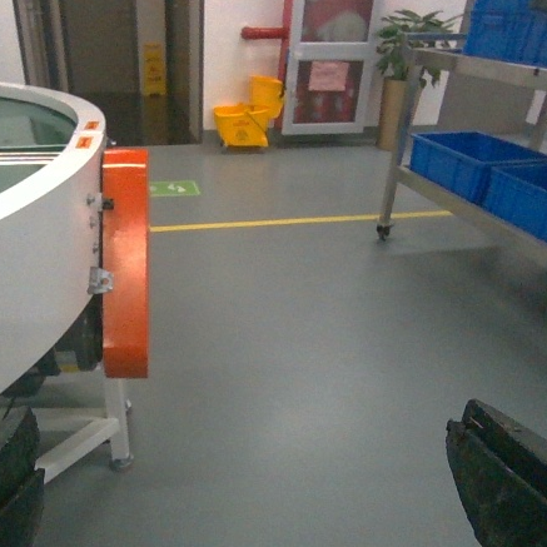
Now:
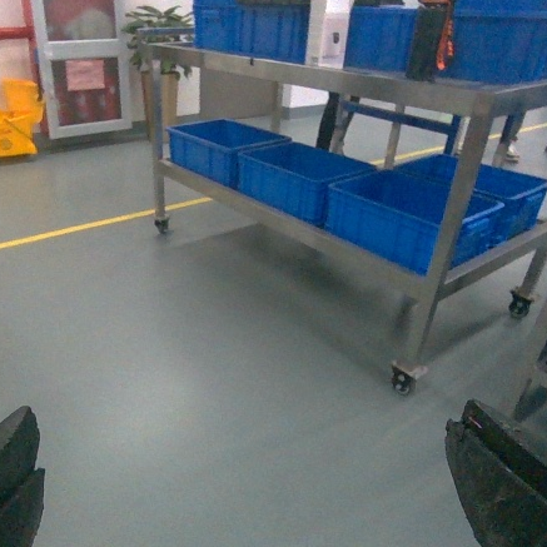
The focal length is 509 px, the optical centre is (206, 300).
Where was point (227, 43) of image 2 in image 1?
[505, 51]
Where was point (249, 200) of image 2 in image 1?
[494, 219]
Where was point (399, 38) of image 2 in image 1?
out of view
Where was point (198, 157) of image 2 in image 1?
[442, 167]
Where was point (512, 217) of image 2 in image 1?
out of view
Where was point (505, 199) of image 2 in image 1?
out of view
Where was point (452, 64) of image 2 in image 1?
out of view
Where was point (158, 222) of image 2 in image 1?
[380, 227]
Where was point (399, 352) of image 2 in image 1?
out of view
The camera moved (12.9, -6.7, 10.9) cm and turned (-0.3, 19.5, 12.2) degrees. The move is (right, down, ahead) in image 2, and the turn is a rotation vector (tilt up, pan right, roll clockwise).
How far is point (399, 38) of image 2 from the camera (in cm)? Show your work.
In image 1: out of view, so can't triangulate
Depth by eye ≈ 147.3 cm
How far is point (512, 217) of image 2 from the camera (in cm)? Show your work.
In image 1: out of view, so can't triangulate
Depth by eye ≈ 163.8 cm
